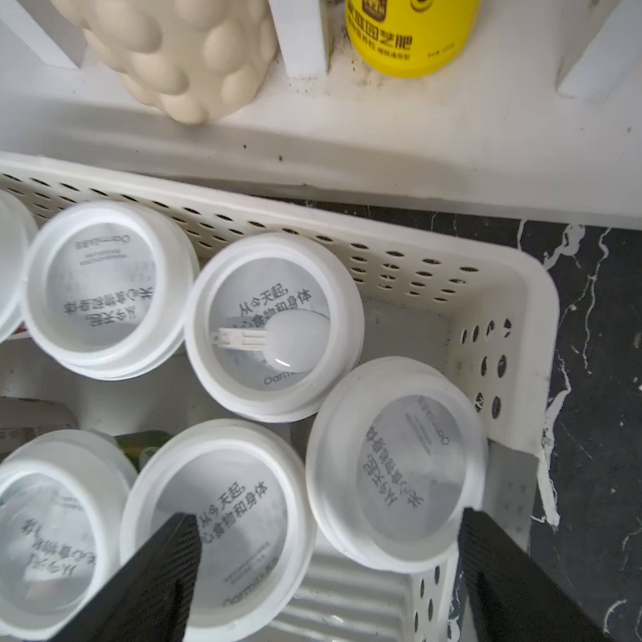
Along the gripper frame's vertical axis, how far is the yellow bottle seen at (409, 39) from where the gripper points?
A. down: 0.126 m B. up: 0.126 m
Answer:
B
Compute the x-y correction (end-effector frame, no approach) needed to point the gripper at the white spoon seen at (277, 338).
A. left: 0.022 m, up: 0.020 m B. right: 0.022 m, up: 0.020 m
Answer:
A
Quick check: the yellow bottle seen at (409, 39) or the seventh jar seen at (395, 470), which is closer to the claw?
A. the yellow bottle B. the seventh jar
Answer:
B
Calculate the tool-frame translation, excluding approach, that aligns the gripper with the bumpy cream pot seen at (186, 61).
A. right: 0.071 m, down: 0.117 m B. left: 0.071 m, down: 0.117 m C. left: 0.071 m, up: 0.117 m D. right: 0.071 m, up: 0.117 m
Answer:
C
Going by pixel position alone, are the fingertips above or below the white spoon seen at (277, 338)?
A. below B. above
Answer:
A
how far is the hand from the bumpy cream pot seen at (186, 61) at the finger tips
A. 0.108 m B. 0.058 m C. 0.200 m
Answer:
C
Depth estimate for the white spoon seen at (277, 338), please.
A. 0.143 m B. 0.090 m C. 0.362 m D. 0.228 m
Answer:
A
